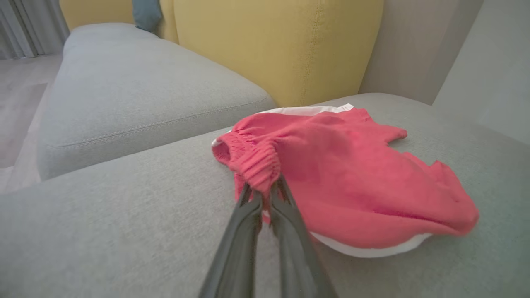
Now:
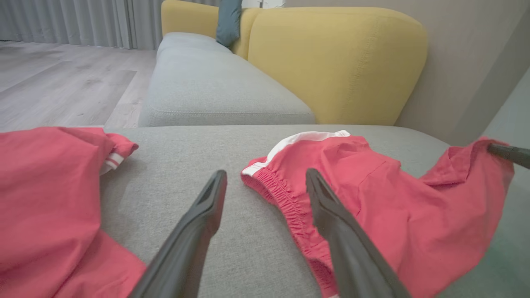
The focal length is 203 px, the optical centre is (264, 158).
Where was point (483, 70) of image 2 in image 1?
[448, 13]
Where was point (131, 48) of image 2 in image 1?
[35, 55]
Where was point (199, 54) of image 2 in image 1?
[113, 46]
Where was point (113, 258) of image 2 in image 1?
out of view
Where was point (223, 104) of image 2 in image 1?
[152, 113]
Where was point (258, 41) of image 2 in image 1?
[186, 17]
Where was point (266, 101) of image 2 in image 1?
[210, 94]
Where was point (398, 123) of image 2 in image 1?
[363, 87]
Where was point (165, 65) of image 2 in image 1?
[66, 71]
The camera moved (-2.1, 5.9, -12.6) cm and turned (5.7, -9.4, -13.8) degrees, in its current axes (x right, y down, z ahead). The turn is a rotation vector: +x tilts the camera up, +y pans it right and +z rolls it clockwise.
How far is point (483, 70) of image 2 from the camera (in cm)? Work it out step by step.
Match in image 1: (448, 13)
Lens distortion: too large to triangulate
Depth by eye ≈ 55.5 cm
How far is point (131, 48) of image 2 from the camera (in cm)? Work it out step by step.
Match in image 1: (35, 55)
Lens distortion: too large to triangulate
Depth by eye ≈ 286.4 cm
